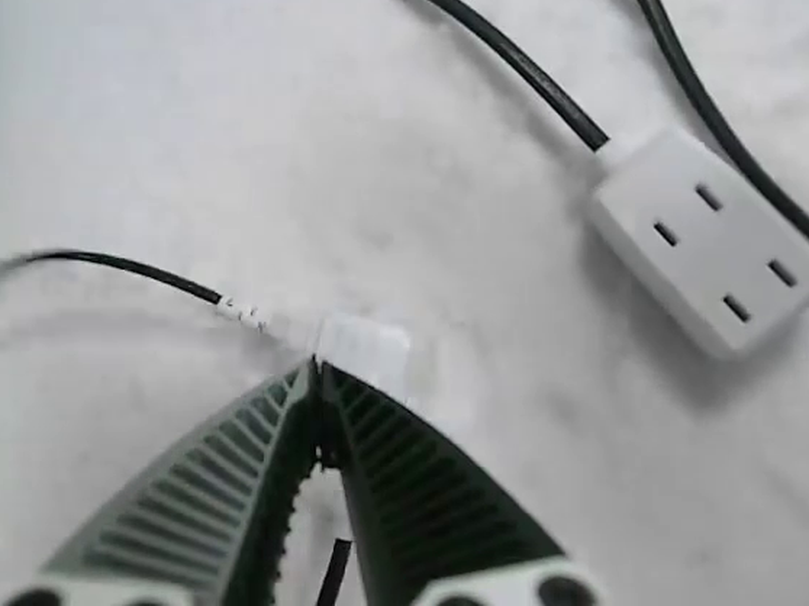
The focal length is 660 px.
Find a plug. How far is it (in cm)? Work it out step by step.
Pixel: (661, 225)
Opposite edges: (609, 145), (783, 325)
Apparent size = sqrt((783 - 609)^2 + (325 - 145)^2) = 250 px
Physical size ≈ 5.3 cm
Distance = focal length * physical size / apparent size = 660 * 5.3 / 250 = 14.0 cm
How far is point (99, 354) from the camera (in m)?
0.191
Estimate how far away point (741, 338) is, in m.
0.142
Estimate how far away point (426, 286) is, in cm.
16.3
